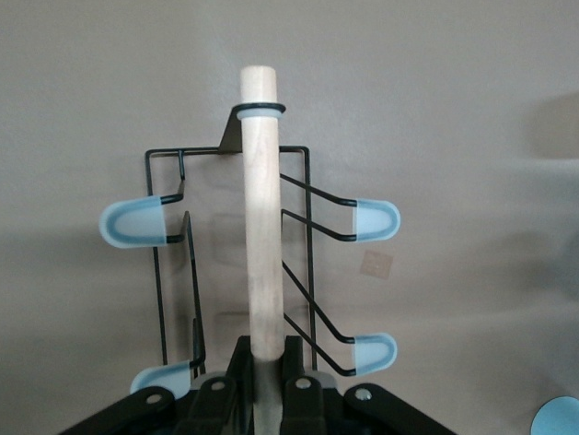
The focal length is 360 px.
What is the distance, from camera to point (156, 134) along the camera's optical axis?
0.980 feet

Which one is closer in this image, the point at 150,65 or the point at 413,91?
the point at 150,65

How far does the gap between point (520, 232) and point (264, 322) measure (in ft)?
1.119

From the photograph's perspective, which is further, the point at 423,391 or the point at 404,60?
the point at 423,391

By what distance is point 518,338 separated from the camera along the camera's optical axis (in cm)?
37.9

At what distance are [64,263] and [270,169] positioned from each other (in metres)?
0.248

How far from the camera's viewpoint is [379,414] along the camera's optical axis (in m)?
0.099

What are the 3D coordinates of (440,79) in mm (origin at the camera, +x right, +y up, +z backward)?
(144, 131, -337)

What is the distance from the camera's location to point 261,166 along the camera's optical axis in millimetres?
133

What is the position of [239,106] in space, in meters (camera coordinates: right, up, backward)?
(-0.018, 0.041, -0.132)

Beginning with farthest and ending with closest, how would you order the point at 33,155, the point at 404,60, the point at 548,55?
the point at 548,55 → the point at 404,60 → the point at 33,155

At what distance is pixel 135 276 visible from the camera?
306 mm

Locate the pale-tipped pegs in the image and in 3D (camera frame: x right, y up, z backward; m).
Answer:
(375, 220), at (0.038, -0.001, -0.159)

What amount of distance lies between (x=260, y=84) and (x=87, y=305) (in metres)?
0.265

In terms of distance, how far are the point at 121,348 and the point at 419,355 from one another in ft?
0.933

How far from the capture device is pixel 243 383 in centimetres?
12.7

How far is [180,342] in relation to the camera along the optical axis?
1.040ft

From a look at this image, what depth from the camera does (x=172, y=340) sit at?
12.43 inches
